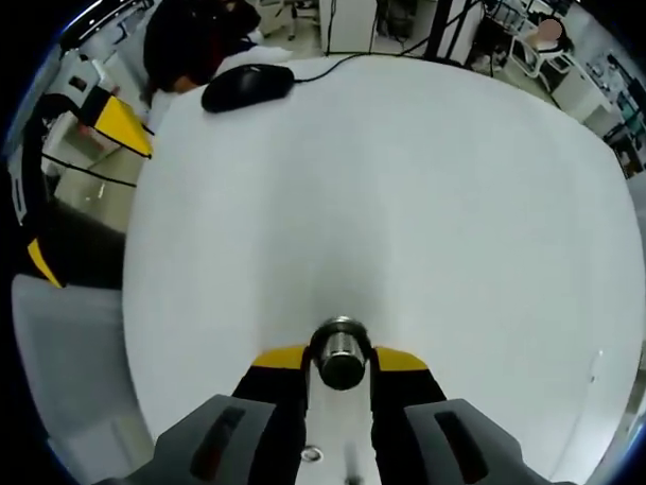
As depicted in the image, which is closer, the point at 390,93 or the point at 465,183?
the point at 465,183

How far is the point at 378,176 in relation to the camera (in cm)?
17.2

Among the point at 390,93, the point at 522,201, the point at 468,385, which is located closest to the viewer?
the point at 468,385

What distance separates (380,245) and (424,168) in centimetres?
8.2

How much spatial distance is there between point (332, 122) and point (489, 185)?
0.522 ft

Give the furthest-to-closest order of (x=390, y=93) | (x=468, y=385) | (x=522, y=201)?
(x=390, y=93)
(x=522, y=201)
(x=468, y=385)

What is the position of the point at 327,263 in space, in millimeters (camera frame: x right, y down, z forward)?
(3, 15, 158)

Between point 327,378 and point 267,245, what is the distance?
0.358 feet

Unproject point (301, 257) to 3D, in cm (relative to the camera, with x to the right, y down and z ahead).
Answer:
(-1.5, 1.1, 16.1)

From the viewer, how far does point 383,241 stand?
0.16 m

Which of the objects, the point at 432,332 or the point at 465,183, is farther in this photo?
the point at 465,183

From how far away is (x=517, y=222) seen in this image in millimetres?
153

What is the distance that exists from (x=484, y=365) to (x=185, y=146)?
0.36 m

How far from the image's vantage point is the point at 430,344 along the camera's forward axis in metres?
0.14

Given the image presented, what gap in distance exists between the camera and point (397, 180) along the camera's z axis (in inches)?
6.69

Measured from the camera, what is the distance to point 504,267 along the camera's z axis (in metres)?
0.14

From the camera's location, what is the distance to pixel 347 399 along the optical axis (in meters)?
0.13

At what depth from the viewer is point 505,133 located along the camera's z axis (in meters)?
0.18

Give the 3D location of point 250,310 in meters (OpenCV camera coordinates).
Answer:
(-0.053, 0.049, 0.154)

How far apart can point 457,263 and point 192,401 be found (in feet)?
0.82

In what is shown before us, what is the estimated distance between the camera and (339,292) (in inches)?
5.99

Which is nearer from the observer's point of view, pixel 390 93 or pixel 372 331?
pixel 372 331

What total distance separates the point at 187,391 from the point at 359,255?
0.19 m
